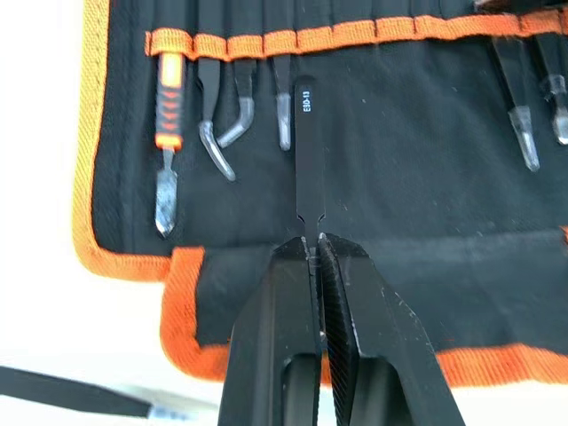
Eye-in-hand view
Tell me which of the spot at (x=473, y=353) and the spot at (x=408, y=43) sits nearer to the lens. the spot at (x=473, y=353)
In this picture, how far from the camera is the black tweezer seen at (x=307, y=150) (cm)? approximately 13.0 cm
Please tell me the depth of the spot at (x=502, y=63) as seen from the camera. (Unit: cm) approximately 14.0 cm
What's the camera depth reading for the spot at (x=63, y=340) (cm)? approximately 12.4 cm
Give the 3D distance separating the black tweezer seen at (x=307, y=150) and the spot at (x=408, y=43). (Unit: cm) approximately 6.6 cm
